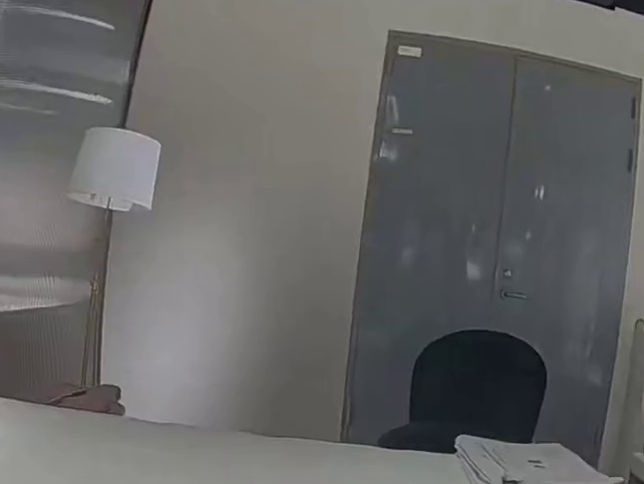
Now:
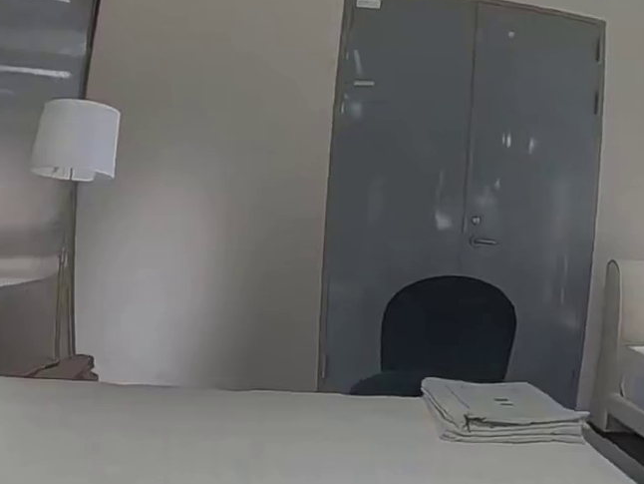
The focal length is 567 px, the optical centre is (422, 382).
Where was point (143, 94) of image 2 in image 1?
[182, 128]
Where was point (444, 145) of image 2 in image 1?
[478, 197]
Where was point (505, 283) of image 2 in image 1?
[536, 340]
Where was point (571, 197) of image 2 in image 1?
[602, 254]
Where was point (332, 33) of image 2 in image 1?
[373, 80]
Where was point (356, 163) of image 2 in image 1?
[391, 210]
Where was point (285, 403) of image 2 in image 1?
[318, 453]
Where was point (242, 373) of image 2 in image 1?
[269, 417]
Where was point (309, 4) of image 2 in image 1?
[351, 49]
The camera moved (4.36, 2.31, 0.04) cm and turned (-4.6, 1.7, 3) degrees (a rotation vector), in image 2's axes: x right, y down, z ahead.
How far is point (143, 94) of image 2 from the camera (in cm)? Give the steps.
In image 1: (182, 128)
Lens distortion: too large to triangulate
Estimated depth ≈ 251.2 cm
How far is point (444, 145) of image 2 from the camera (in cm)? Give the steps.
In image 1: (478, 197)
Lens distortion: too large to triangulate
Estimated depth ≈ 278.0 cm
